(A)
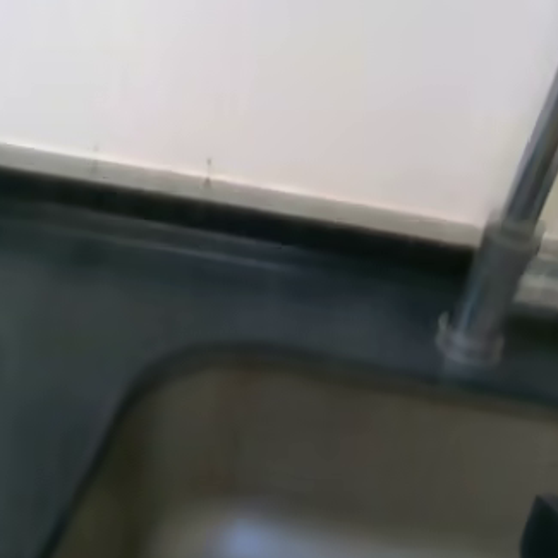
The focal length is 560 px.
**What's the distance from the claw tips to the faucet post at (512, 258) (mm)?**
308

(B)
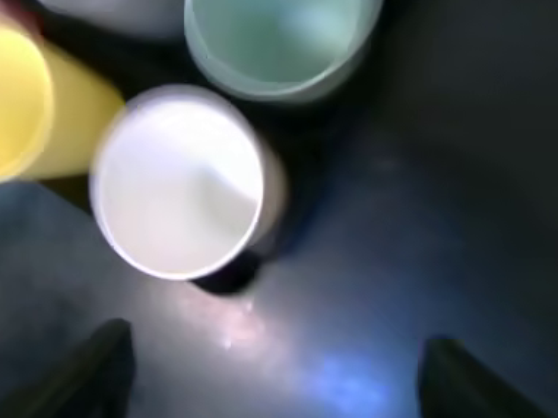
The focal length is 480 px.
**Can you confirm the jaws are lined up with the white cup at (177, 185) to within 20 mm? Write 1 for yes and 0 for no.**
0

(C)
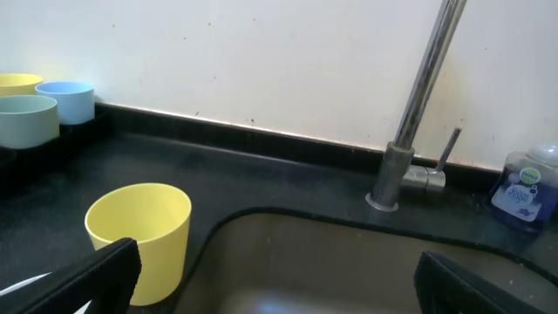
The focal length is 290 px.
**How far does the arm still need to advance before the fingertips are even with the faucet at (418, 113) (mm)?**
267

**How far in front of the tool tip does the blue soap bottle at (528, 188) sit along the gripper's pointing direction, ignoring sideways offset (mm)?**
255

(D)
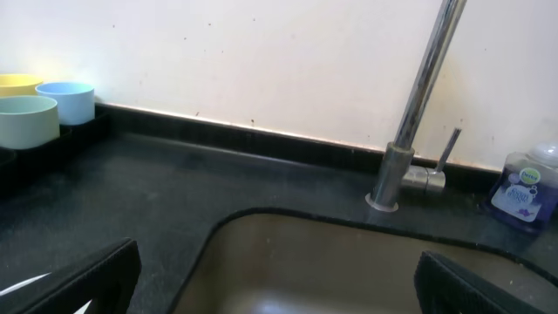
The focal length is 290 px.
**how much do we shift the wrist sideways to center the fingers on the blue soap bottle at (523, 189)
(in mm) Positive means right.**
+330

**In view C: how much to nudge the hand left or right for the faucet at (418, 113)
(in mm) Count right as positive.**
+168

